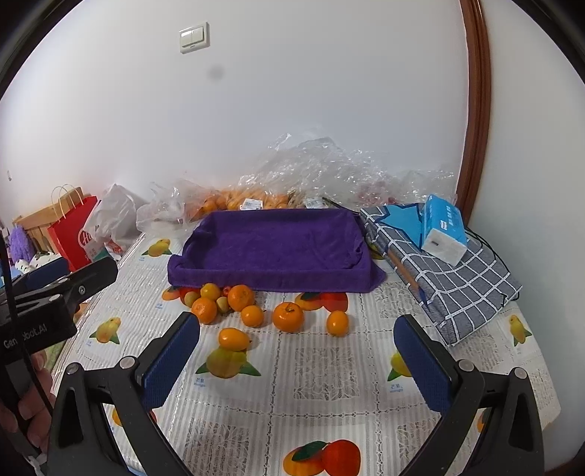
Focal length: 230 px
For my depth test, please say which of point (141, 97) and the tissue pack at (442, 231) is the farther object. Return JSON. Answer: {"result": "point (141, 97)"}
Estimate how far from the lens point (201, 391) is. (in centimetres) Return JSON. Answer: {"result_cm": 22.4}
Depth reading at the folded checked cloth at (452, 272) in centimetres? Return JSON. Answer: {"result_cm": 35.6}
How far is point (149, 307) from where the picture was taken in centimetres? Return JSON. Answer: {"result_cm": 33.8}
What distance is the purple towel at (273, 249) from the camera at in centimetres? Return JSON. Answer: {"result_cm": 45.3}
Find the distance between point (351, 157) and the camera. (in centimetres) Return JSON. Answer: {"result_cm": 57.5}
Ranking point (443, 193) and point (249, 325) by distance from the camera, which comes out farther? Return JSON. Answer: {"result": "point (443, 193)"}
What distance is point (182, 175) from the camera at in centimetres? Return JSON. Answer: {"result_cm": 65.2}
